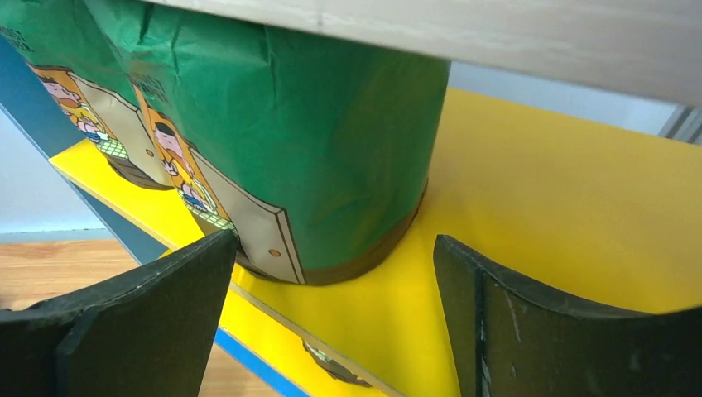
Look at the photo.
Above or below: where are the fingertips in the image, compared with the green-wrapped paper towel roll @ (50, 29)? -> Below
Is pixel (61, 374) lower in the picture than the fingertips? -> Yes
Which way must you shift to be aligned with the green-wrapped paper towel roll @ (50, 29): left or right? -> Left
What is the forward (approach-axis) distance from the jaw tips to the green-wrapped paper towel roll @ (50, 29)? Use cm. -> Around 4.8 cm
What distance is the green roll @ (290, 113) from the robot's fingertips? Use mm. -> Around 78 mm
